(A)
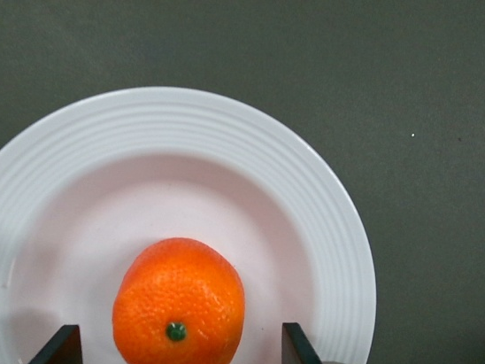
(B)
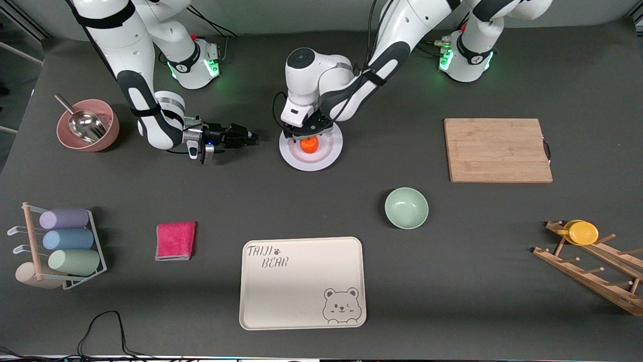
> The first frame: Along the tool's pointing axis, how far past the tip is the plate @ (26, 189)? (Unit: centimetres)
0.8 cm.
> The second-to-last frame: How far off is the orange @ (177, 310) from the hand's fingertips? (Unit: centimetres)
3.4 cm.
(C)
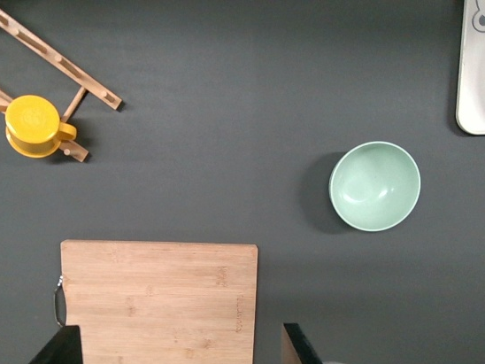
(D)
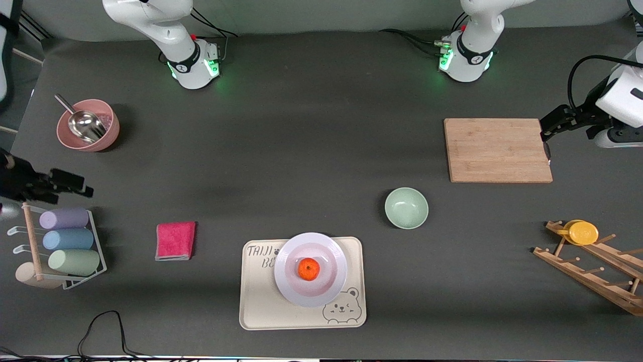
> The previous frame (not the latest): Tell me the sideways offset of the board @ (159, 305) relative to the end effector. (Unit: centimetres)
6.7 cm left.
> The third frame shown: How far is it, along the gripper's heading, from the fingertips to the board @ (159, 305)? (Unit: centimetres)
41.2 cm.
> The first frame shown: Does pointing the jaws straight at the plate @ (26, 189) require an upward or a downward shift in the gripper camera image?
Up.
